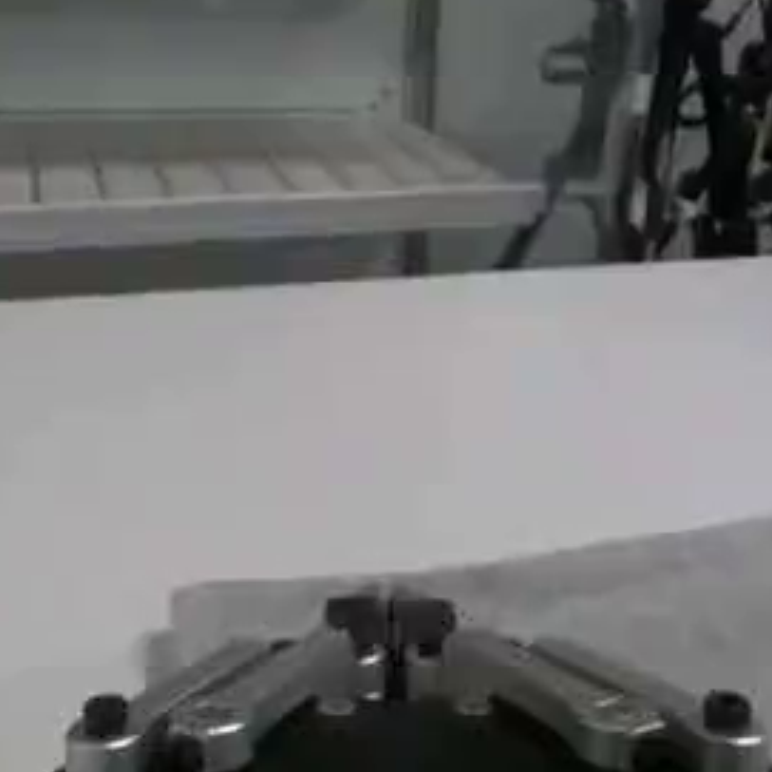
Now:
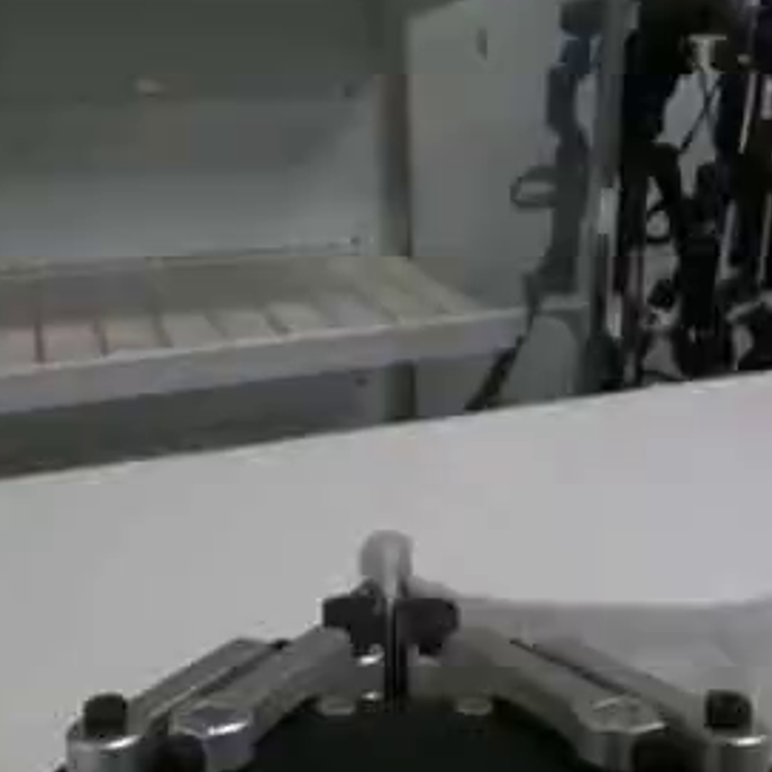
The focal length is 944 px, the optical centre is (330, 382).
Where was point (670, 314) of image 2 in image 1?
[696, 206]
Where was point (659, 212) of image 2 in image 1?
[695, 93]
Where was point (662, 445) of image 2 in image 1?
[691, 318]
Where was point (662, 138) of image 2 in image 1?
[708, 13]
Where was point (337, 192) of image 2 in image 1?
[356, 51]
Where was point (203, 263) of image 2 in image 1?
[213, 117]
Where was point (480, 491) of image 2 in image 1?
[496, 349]
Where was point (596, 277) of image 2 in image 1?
[623, 161]
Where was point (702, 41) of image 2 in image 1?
out of view
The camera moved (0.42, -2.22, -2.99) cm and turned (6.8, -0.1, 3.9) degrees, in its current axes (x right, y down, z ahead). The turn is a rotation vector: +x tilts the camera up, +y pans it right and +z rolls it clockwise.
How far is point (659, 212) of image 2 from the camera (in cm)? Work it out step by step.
In image 1: (695, 93)
Lens distortion: small
Corrected for the turn = (695, 93) rotated by (-6.8, 0.1, -3.9) degrees = (670, 188)
Disparity in y = 188 - 212 = -24 px
Pixels from centre = 188 - 382 = -194 px
Depth = (focal length · move down - pixels from centre · move ahead) / disparity = (944 · (-2.22) - (-194) · (-2.99)) / (-24) = (-2095.68 - 580.06) / (-24) = -2675.74 / (-24) = 111.5 cm
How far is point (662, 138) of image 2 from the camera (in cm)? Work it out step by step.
In image 1: (708, 13)
Lens distortion: small
Corrected for the turn = (708, 13) rotated by (-6.8, 0.1, -3.9) degrees = (674, 113)
Disparity in y = 113 - 138 = -25 px
Pixels from centre = 113 - 382 = -269 px
Depth = (focal length · move down - pixels from centre · move ahead) / disparity = (944 · (-2.22) - (-269) · (-2.99)) / (-25) = (-2095.68 - 804.31) / (-25) = -2899.99 / (-25) = 116.0 cm
